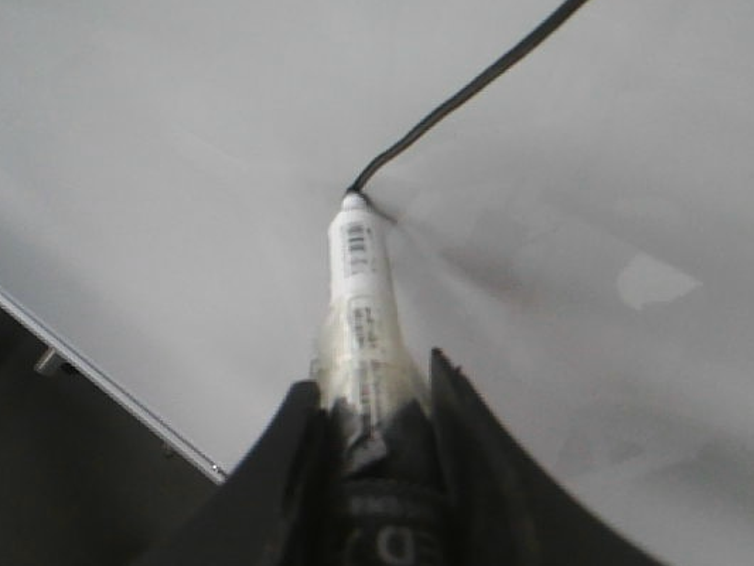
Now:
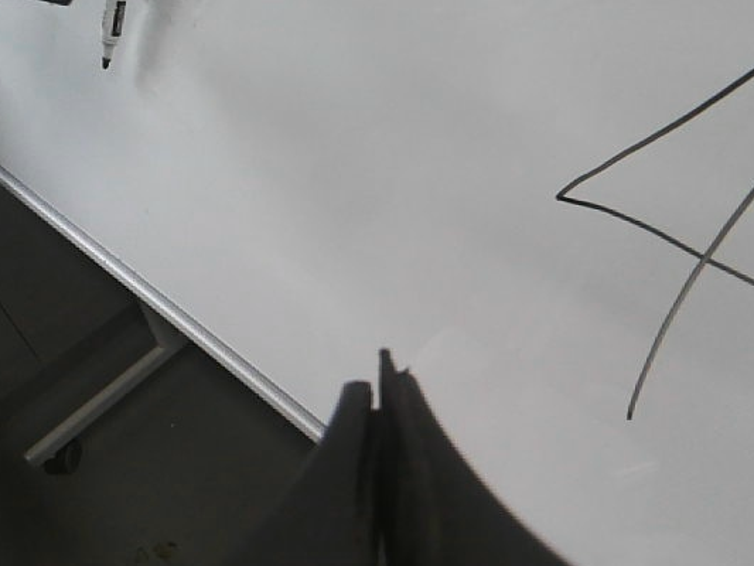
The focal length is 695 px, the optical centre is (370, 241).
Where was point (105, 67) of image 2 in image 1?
out of view
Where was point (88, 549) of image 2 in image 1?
[117, 437]
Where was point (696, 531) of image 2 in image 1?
out of view
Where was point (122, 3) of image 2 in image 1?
out of view
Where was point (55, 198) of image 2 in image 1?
out of view
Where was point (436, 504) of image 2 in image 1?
on the gripper
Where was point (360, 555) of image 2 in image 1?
on the gripper
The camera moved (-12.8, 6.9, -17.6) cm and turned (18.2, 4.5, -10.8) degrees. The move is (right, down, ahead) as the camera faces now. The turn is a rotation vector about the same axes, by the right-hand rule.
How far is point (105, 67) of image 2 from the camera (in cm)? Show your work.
In image 1: out of view, so can't triangulate
Depth ~ 57.3 cm
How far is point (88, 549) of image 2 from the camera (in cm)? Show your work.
In image 1: (117, 437)
Lens distortion: small
With the camera's turn undone = (117, 437) rotated by (-18.2, -4.5, 10.8) degrees = (-53, 650)
Shift in x = -53 - 88 = -141 px
Pixels from centre = -53 - 370 = -423 px
Depth = (focal length * move right - pixels from centre * move ahead) / shift = (695 * (-12.8) - (-423) * (-17.6)) / (-141) = (-8896 - 7444.8) / (-141) = -16340.8 / (-141) = 115.9 cm
